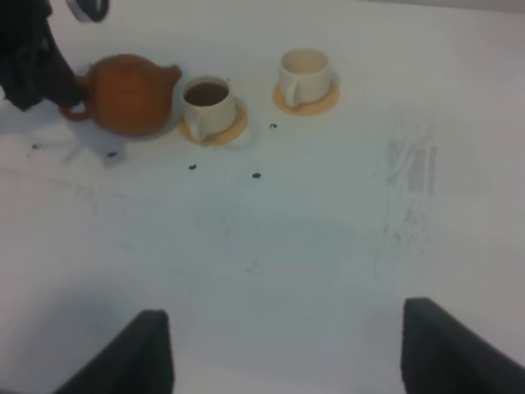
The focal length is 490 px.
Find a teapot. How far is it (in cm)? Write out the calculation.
Location: (126, 92)
Endpoints: (83, 83), (170, 105)
Apparent size = √((170 - 83)² + (105 - 83)²) = 90 px
Physical size ≈ 8.5 cm
Distance = focal length × physical size / apparent size = 490 × 8.5 / 90 = 46.3 cm
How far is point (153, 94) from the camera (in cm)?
48.7
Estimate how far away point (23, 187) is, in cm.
49.6
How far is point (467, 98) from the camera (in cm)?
53.4
